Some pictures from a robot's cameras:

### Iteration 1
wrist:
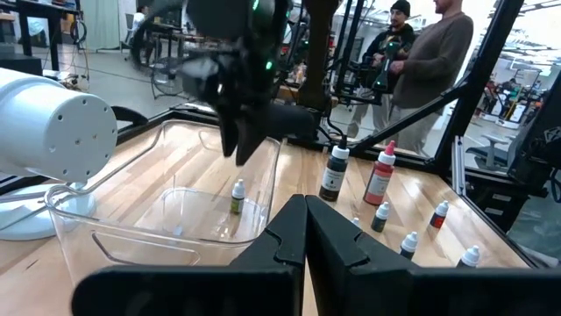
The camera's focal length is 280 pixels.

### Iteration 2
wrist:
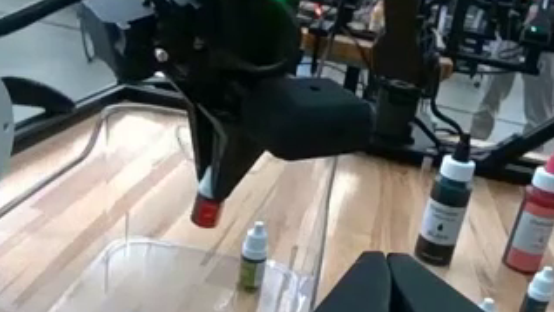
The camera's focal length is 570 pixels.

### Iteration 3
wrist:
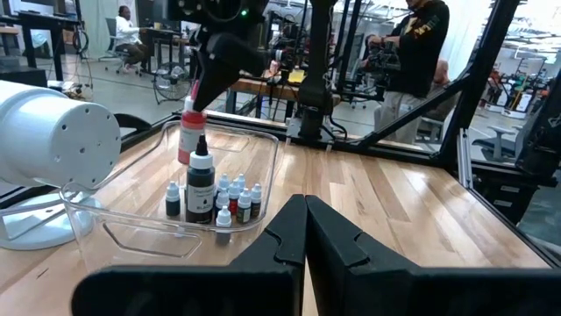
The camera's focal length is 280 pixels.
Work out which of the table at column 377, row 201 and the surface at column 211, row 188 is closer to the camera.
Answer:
the surface at column 211, row 188
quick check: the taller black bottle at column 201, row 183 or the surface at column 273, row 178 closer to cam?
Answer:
the taller black bottle at column 201, row 183
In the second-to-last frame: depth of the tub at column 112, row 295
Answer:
15.3 inches
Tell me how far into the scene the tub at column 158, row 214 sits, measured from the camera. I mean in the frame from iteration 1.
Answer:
15.2 inches
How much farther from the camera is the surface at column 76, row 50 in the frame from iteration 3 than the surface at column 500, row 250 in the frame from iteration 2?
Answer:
117.9 inches
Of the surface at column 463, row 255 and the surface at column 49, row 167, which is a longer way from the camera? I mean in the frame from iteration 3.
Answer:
the surface at column 463, row 255
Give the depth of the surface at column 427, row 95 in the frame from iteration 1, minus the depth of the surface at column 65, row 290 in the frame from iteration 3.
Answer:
54.9 inches
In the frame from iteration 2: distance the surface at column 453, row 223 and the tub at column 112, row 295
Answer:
11.1 inches
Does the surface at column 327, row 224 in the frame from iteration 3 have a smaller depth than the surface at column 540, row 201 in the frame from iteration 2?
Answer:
yes
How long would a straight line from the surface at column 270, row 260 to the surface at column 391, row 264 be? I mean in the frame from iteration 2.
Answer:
14.6 inches
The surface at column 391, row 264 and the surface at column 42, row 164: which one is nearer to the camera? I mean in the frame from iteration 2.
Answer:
the surface at column 391, row 264
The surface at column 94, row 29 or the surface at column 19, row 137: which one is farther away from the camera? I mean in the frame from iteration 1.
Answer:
the surface at column 94, row 29
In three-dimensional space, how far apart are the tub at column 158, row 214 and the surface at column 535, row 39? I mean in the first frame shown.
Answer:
195.2 inches
